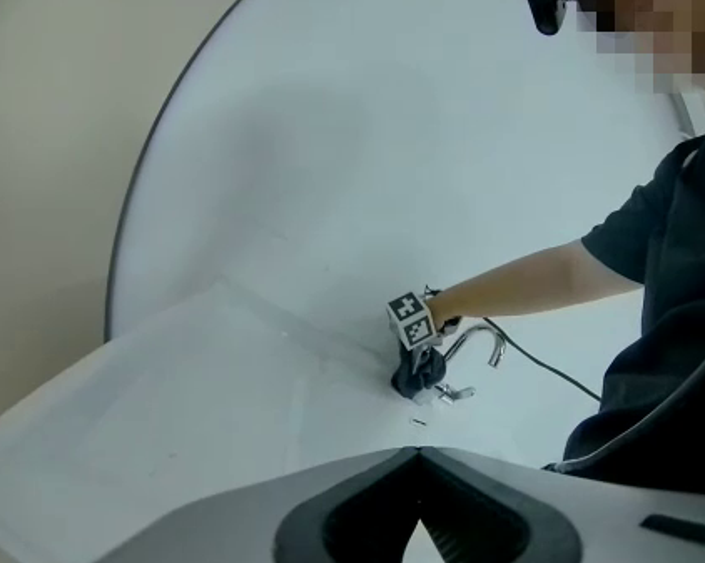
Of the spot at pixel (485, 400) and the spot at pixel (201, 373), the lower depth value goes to the spot at pixel (201, 373).
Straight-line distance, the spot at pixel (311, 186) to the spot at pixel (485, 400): 75.8 cm.
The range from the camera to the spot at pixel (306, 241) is 53.9 cm.
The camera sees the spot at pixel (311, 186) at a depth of 52.4 cm.
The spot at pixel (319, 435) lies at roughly 44.3 cm from the camera.
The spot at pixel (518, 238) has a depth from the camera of 58.9 cm.
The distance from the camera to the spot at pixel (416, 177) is 54.3 cm.
